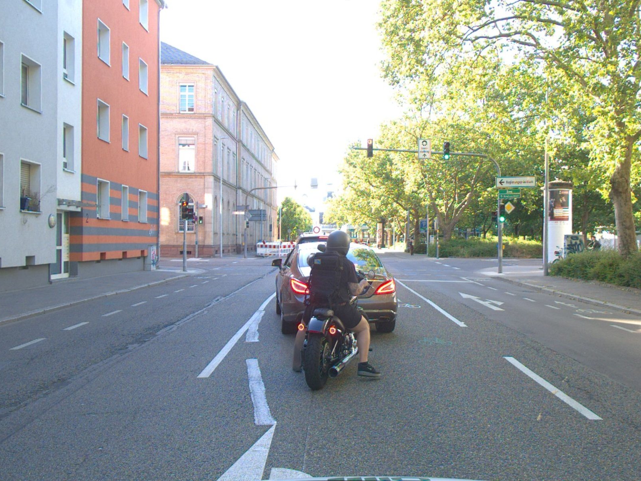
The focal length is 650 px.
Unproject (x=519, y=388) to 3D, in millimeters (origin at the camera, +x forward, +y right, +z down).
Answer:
(6751, 2100, 1484)

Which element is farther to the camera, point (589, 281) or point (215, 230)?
point (215, 230)

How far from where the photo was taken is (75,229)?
22.2 meters

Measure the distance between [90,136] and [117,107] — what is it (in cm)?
328

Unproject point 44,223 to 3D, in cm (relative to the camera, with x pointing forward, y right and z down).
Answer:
(1921, -805, -46)

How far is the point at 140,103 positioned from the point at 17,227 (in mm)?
12244

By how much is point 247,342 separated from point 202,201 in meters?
39.7

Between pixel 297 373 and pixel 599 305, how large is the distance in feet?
39.6

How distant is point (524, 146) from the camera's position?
5527 cm

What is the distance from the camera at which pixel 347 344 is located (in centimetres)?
686

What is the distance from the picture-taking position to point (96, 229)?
23401 mm

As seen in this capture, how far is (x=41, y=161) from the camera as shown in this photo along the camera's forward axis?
18929 millimetres

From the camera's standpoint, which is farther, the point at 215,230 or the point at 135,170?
the point at 215,230

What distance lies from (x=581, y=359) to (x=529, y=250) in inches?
1771

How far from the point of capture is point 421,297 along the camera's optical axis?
1699 cm

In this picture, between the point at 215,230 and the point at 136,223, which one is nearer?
the point at 136,223

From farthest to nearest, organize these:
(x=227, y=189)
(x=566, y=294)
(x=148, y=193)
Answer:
1. (x=227, y=189)
2. (x=148, y=193)
3. (x=566, y=294)

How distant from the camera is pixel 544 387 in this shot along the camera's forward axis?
263 inches

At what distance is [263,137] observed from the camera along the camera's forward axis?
79.2 meters

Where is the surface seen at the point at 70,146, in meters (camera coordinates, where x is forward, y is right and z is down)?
(21.57, -8.21, -2.93)

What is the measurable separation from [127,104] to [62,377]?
21.0 meters

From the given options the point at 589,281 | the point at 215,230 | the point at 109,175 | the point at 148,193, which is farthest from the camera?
the point at 215,230

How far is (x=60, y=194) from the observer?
67.2 feet
